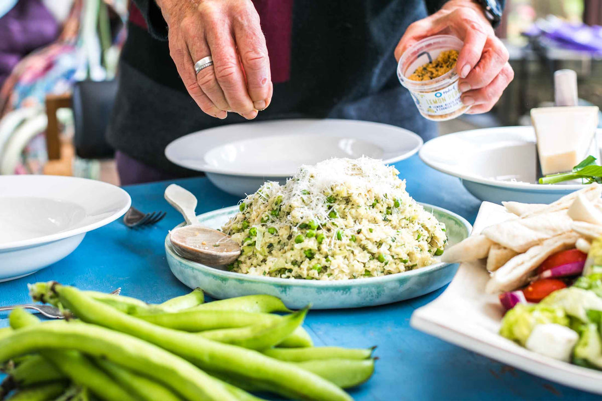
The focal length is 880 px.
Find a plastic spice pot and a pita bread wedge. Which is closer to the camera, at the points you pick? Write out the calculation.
Plastic spice pot: pixel (434, 89), depth ≈ 97.8 cm
Pita bread wedge: pixel (527, 263), depth ≈ 65.7 cm
Depths: 65.7 < 97.8
Closer: pita bread wedge
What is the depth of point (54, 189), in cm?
93.3
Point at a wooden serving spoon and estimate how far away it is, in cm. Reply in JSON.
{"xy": [198, 233], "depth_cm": 80.0}
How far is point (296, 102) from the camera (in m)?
1.271
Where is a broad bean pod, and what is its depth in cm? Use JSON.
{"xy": [318, 353], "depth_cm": 62.0}
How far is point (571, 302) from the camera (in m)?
0.602
